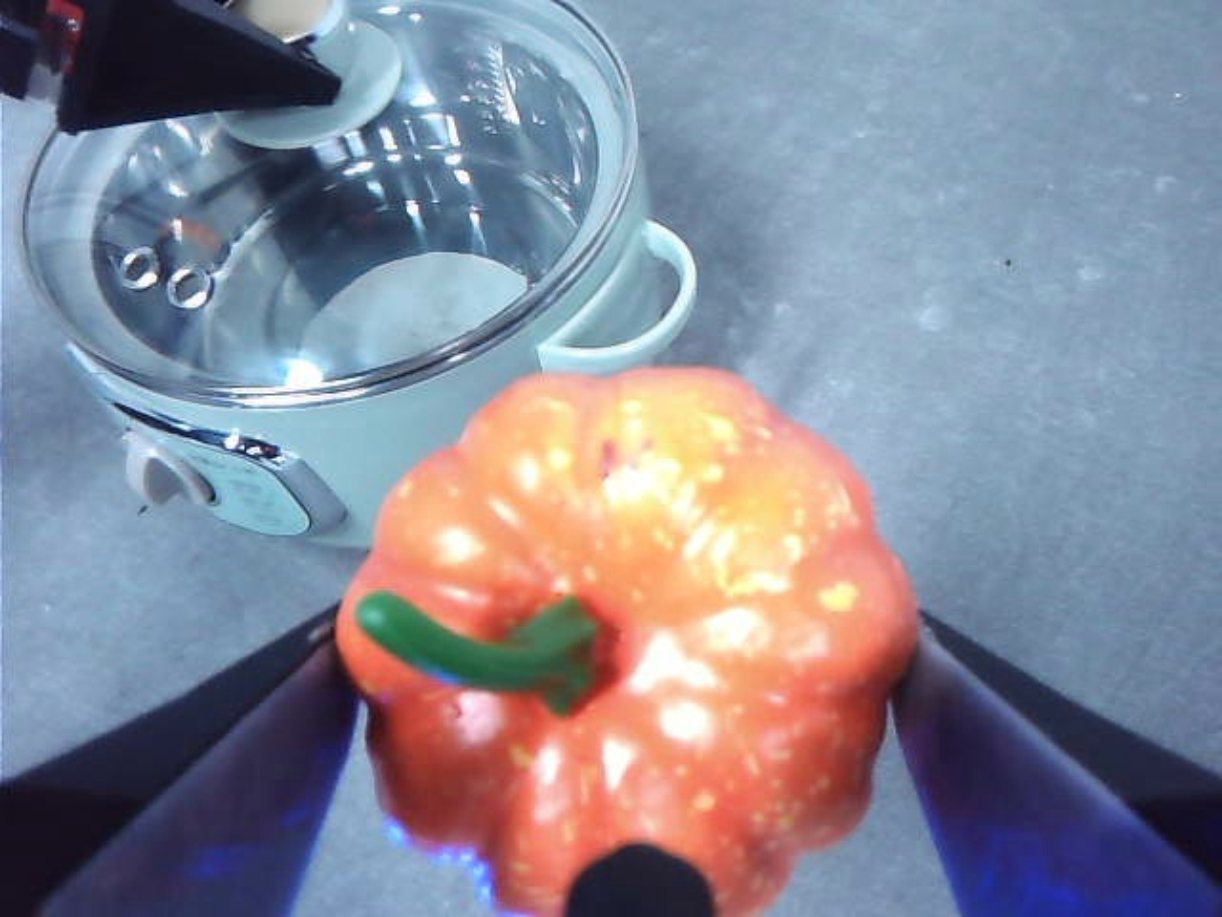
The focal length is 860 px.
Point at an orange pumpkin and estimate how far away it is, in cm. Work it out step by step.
Location: (650, 633)
Edge pixels: (338, 642), (913, 642)
Size in pixels = 913 - 338 = 575 px
Actual size: about 6.6 cm
Distance = focal length * actual size / size in pixels = 860 * 6.6 / 575 = 9.9 cm
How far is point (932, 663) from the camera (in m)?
0.10
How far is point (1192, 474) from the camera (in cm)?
39.7
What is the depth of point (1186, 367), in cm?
42.6
